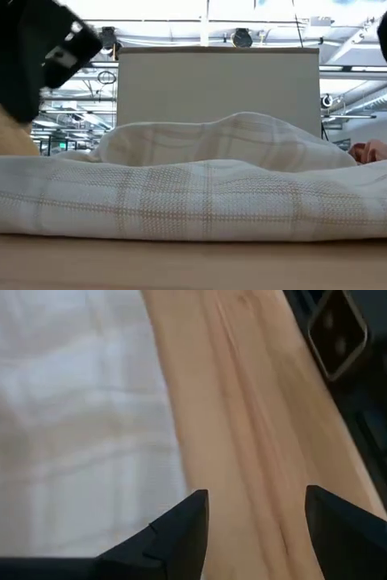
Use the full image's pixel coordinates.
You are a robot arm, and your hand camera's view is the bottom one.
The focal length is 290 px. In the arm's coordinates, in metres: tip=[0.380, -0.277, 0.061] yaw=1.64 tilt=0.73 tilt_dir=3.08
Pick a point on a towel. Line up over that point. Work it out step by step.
Towel: at (49, 423)
Going straight down, the gripper lands at: (235, 523)
Error right in the picture ≈ -0.112 m
Error up in the picture ≈ 0.057 m
Picture right, in the arm's axes = (cos(yaw), sin(yaw)) = (cos(1.64), sin(1.64)) = (-0.069, 0.998)
Picture up, in the arm's axes = (-sin(yaw), cos(yaw)) = (-0.998, -0.069)
Move = error right × picture right + error up × picture up = -0.112 × (-0.069, 0.998) + 0.057 × (-0.998, -0.069) = (-0.049, -0.116) m
Goal = tip + move = (0.380, -0.277) + (-0.049, -0.116) = (0.331, -0.393) m
Length of the move = √((-0.049)² + (-0.116)²) = 0.126 m
Lined up before the move (within 0.02 m)? 0.126 ≥ 0.02, so no
